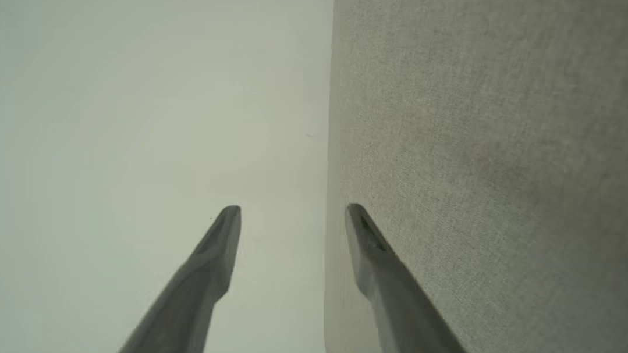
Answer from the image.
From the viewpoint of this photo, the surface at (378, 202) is 0.265 m away.
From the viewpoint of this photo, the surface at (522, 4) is 0.120 m away.
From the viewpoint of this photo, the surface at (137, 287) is 0.611 m away.
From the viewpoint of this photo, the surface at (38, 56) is 0.457 m away.
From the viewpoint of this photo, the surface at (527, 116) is 0.121 m away.
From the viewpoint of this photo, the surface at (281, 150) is 0.596 m away.
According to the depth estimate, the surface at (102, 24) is 0.476 m from the camera.
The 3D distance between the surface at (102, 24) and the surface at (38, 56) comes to 0.119 m.
